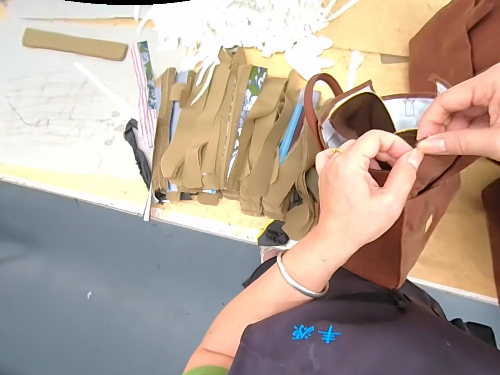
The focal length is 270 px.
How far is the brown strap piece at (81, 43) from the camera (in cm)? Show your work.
Opposite edges: (22, 36), (127, 53)
Actual span: about 25.0 cm
Span in pixels = sqrt((127 - 22)^2 + (53 - 36)^2) = 106 px
Depth = focal length * actual span / span in pixels = 270 * 25.0 / 106 = 63.7 cm
